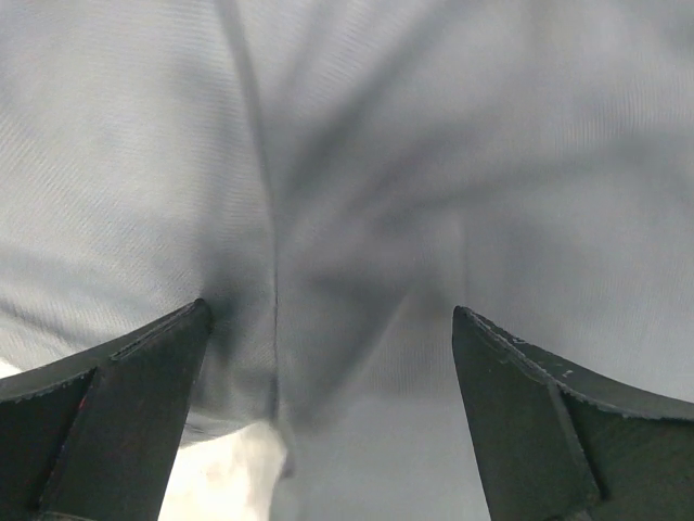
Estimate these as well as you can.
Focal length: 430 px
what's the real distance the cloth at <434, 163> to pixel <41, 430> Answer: About 11.8 cm
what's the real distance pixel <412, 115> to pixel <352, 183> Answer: About 2.8 cm
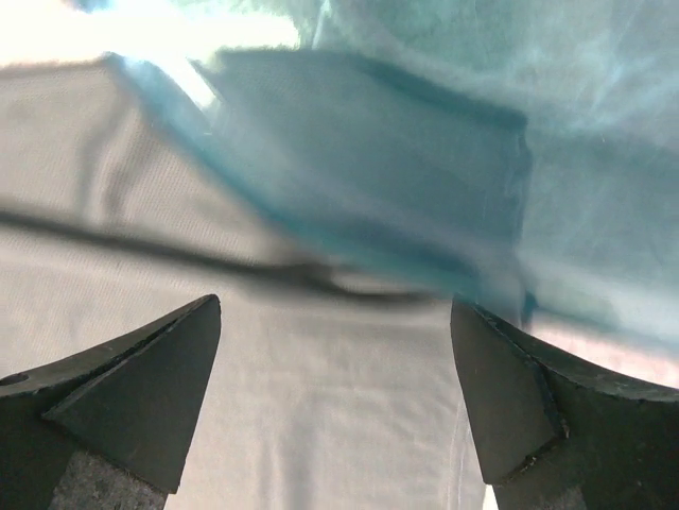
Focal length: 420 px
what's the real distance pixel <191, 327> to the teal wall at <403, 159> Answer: About 9.3 cm
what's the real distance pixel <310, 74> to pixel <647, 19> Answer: About 10.6 cm
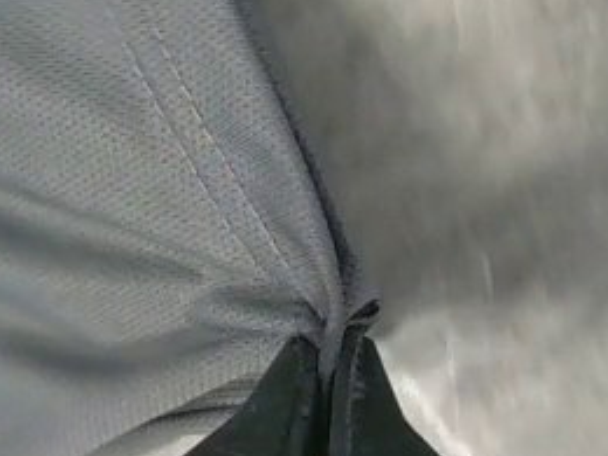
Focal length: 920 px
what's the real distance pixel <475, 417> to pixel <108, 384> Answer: About 7.2 cm
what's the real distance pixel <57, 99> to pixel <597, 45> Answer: About 8.7 cm
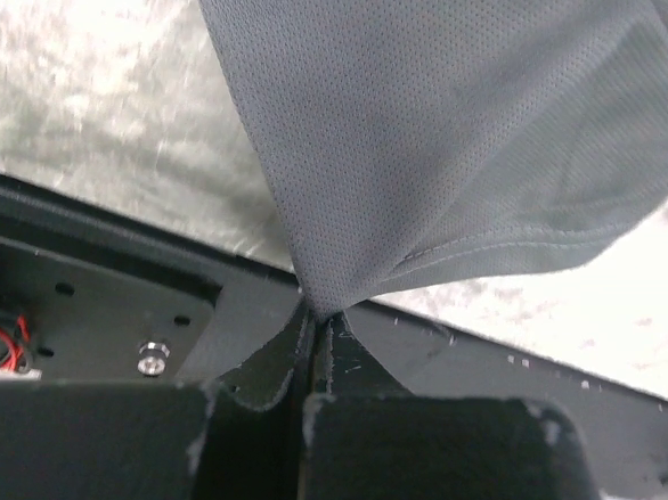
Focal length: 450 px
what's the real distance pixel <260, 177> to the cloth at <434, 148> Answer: About 5.4 cm
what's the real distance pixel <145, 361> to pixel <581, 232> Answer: About 18.1 cm
